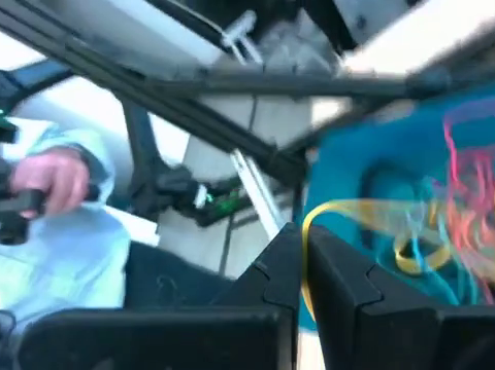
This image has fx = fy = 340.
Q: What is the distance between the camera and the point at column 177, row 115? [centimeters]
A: approx. 37.1 centimeters
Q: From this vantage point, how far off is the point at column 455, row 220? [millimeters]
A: approx. 240 millimeters
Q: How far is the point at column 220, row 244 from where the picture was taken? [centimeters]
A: approx. 233.0 centimeters
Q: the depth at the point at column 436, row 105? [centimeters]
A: approx. 23.9 centimeters
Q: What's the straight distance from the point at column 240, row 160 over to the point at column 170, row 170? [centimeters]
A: approx. 23.3 centimeters
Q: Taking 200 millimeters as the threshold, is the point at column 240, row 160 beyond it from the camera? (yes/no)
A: yes
